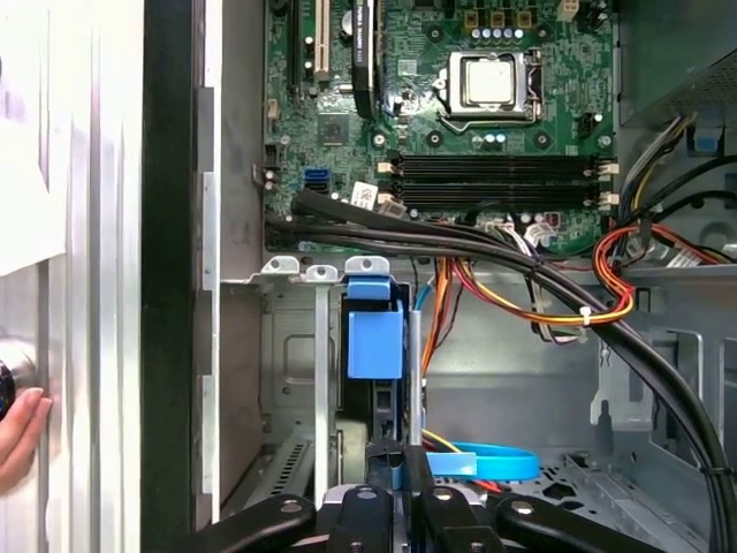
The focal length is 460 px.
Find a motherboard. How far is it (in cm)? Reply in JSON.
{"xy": [439, 110], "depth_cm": 32.0}
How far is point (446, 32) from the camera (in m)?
0.321
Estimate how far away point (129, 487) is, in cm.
34.3
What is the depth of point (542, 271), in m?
0.254
